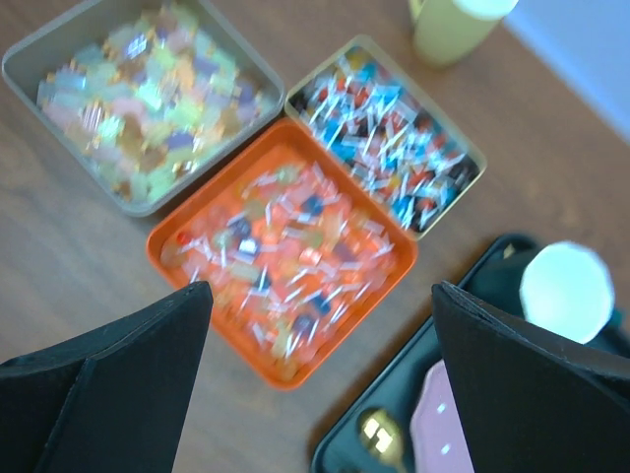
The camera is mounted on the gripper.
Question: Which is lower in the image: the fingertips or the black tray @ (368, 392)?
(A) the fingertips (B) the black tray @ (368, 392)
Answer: (B)

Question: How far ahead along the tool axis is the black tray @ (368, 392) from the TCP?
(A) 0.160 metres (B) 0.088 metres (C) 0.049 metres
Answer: (C)

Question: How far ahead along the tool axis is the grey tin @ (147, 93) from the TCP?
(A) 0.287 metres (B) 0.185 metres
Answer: (A)

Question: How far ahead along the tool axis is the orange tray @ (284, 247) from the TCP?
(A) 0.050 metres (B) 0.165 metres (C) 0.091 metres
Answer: (B)

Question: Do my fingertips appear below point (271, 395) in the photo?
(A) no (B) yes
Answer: (A)

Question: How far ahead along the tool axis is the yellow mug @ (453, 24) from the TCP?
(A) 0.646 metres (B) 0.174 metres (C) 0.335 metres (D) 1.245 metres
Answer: (C)

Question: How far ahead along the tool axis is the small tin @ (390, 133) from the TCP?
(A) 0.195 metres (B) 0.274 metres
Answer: (B)

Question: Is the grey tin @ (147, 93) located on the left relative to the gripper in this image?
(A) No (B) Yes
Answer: (B)

